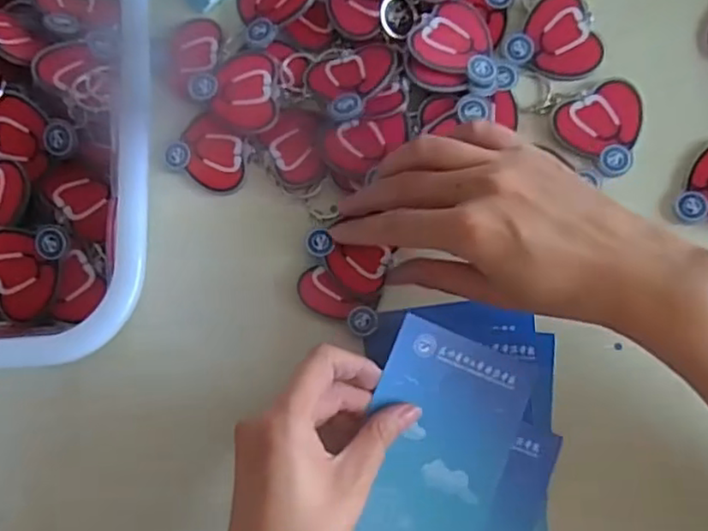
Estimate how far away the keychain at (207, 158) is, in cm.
38.0
